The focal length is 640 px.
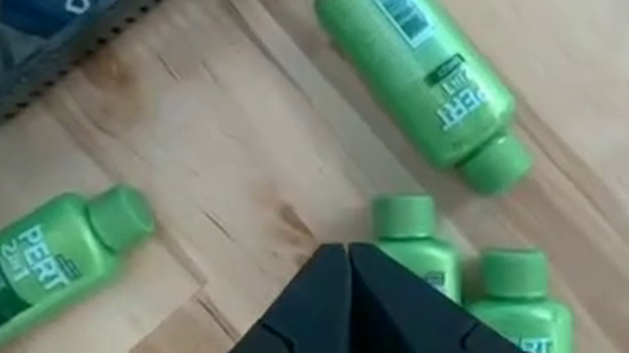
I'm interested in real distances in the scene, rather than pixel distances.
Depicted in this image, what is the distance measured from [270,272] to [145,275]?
0.167 ft

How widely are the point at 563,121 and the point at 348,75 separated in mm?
85

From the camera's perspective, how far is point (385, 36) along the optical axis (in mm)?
228

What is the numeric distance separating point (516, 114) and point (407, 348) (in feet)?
0.646

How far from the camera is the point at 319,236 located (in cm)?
25.2

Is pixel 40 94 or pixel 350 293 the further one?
pixel 40 94

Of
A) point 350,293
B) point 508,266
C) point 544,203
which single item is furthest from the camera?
point 544,203

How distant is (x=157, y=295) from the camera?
0.837 ft

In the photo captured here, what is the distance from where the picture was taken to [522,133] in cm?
24.9

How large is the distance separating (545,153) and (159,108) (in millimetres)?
154

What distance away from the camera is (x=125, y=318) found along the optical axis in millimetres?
255

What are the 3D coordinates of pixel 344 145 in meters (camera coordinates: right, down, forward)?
(0.012, -0.013, 0.253)

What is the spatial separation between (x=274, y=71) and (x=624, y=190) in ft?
0.467

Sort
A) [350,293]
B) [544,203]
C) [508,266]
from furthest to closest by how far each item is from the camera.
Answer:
[544,203], [508,266], [350,293]

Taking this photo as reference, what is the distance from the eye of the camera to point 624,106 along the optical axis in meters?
0.246

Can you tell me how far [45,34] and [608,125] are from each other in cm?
22.7

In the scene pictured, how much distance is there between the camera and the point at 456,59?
22.7 cm

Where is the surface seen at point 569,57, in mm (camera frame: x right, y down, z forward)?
(99, -46, 249)

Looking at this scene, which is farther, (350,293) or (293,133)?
(293,133)

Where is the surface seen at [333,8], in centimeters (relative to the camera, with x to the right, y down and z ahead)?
(0.7, -6.2, 23.4)

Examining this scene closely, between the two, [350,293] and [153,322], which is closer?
[350,293]

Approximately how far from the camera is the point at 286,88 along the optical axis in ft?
0.839

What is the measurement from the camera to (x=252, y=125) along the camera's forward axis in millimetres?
256
